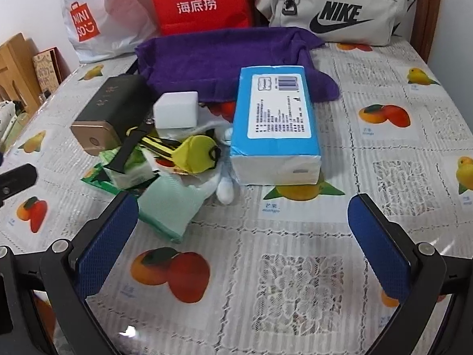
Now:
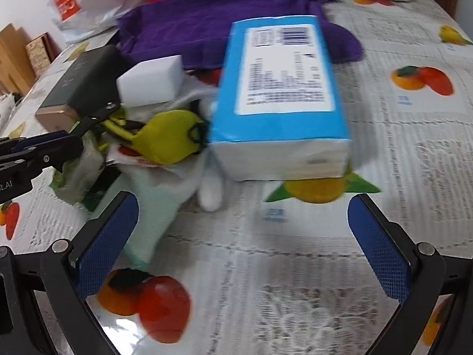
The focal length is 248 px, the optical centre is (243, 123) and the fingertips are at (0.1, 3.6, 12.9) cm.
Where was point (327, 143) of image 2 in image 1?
[308, 158]
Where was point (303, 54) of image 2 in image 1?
[293, 97]
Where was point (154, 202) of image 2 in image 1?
[185, 197]
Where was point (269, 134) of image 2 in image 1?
[269, 151]
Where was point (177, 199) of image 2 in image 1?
[202, 196]
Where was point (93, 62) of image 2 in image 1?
[125, 88]
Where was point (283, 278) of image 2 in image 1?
[277, 250]
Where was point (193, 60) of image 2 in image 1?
[207, 94]
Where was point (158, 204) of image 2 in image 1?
[188, 198]
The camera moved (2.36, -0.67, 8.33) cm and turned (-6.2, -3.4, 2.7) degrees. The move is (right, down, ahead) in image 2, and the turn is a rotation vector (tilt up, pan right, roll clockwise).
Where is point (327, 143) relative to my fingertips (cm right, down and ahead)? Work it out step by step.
Same point in image 1: (308, 158)
Lens distortion: small
Without the rotation = (308, 158) rotated by (6.2, 3.4, -2.7) degrees = (324, 128)
Shift in y = 128 − 143 = -15 px
Pixels from centre = 128 − 123 = 5 px
Depth = (focal length × move down − pixels from centre × move ahead) / shift = (248 × (-0.67) − 5 × 8.33) / (-15) = (-166.16 − 41.65) / (-15) = -207.81 / (-15) = 13.9 cm
Right of the camera ≈ 4.9 cm
Down from the camera ≈ 1.2 cm
From the fingertips = (right, down, depth) − fingertips = (4.9, 1.2, 13.9) − (0.1, 3.6, 12.9) = (4.8, -2.4, 1.0) cm
Between the fingers? no
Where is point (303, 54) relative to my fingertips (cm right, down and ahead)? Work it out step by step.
Same point in image 1: (293, 97)
Lens distortion: too large to triangulate
Depth ≈ 19.1 cm
Right of the camera ≈ 4.9 cm
Down from the camera ≈ -5.6 cm
From the fingertips = (right, down, depth) − fingertips = (4.9, -5.6, 19.1) − (0.1, 3.6, 12.9) = (4.8, -9.2, 6.2) cm
Between the fingers? no
